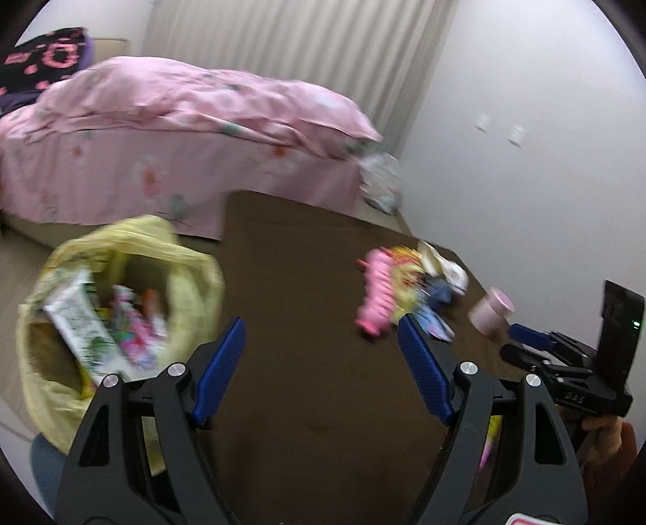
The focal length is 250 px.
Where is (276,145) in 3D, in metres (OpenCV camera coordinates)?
(-0.084, -0.220, 0.442)

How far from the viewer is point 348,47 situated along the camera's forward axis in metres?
1.520

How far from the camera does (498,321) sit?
31.2cm

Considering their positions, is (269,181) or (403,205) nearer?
(269,181)

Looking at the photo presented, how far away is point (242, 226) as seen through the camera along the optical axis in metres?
0.317

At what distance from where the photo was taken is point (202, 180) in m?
0.471

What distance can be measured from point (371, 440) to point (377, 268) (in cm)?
21.4

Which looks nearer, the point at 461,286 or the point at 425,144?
the point at 461,286

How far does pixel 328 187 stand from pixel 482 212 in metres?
0.913

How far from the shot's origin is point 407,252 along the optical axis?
360 mm

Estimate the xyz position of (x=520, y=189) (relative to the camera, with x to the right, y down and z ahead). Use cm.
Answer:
(83.6, -28.8, 75.2)

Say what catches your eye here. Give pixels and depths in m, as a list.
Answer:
- yellow plastic bag [122,278]: 0.233 m
- brown table [315,384]: 0.183 m

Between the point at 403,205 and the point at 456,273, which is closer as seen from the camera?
the point at 456,273

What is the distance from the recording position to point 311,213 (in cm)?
41.6

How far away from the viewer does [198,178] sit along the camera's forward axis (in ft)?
1.538

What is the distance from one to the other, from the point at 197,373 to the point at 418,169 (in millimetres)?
1937

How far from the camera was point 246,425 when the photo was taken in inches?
5.41

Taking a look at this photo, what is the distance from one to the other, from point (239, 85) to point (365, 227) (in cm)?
42.0
